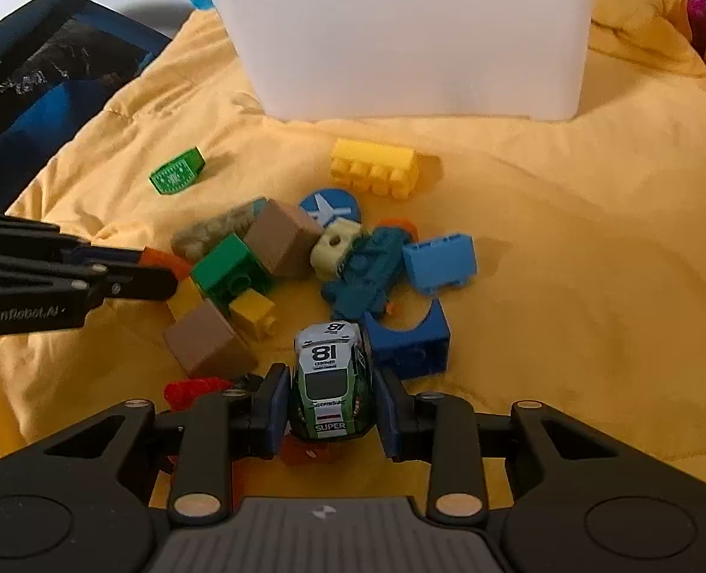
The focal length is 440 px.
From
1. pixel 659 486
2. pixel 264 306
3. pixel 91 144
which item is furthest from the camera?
pixel 91 144

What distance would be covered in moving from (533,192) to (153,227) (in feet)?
0.798

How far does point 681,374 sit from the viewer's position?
0.159m

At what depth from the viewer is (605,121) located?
26.6 centimetres

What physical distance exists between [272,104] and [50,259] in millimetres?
197

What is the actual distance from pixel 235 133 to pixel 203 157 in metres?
0.032

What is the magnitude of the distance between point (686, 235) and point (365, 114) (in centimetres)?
23.1

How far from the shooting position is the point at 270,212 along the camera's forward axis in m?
0.224

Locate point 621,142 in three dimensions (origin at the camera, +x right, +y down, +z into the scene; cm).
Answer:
(18.3, -9.5, 25.0)

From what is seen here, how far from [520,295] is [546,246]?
0.113 feet

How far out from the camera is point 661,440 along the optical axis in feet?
0.480

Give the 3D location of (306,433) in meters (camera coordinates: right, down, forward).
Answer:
(-0.014, 0.044, 0.127)

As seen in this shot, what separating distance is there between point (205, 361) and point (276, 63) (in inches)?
8.32

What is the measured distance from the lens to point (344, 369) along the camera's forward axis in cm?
13.2

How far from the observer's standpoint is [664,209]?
21.1 centimetres

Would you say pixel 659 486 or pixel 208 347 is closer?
pixel 659 486

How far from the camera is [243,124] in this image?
325mm

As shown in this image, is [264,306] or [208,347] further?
[264,306]

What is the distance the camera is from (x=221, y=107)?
350mm

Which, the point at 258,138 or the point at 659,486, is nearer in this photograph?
the point at 659,486

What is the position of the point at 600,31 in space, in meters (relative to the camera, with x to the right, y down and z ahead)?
(0.230, -0.229, 0.312)

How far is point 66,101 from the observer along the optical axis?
0.578 metres

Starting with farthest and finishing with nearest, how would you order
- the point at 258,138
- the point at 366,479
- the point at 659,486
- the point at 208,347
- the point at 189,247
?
the point at 258,138 > the point at 189,247 > the point at 208,347 > the point at 366,479 > the point at 659,486
